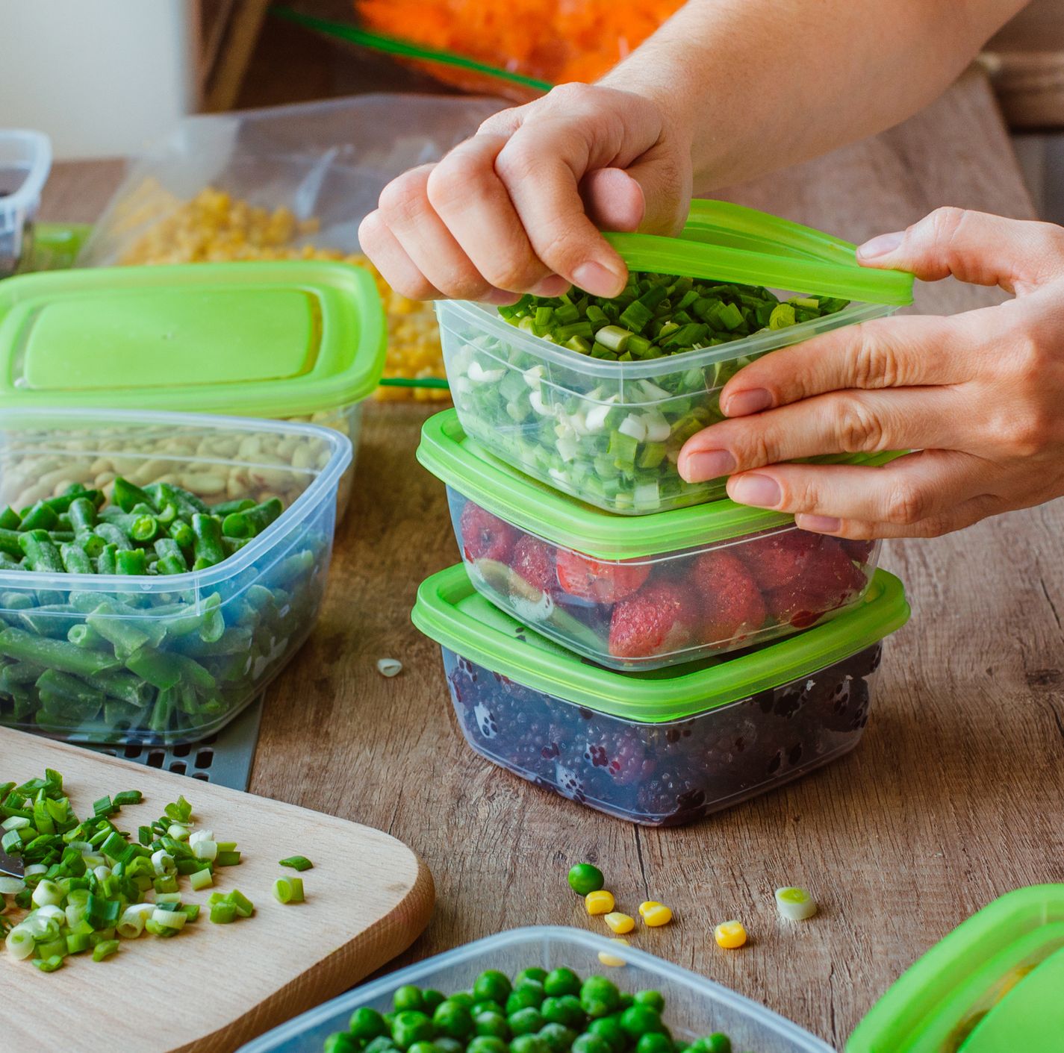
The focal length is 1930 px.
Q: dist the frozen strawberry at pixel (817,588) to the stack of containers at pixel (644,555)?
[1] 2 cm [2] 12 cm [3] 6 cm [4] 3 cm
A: [3]
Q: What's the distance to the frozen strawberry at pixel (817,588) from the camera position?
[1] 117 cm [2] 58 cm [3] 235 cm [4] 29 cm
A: [2]
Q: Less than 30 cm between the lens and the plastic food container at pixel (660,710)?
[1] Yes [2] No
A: [2]
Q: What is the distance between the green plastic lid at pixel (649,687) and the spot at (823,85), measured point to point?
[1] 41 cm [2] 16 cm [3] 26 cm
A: [3]
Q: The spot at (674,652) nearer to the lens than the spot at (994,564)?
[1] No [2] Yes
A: [2]
